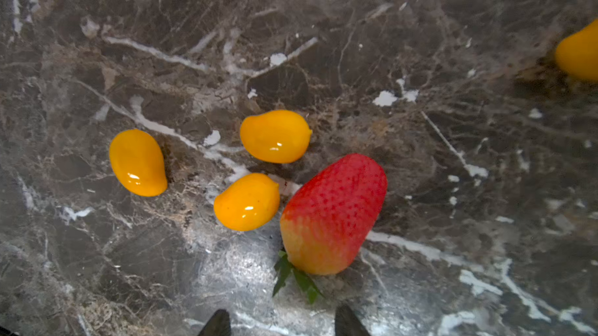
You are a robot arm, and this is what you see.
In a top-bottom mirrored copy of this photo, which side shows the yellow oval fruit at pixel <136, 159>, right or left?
left

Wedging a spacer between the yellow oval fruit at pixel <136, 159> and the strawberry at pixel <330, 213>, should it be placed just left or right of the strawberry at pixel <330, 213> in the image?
left

